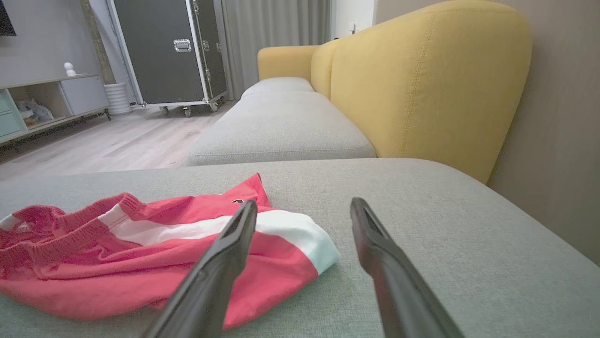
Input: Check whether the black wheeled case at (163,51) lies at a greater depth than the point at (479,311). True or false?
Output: True
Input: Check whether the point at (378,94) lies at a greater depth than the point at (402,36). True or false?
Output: True
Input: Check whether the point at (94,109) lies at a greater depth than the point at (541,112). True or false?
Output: True
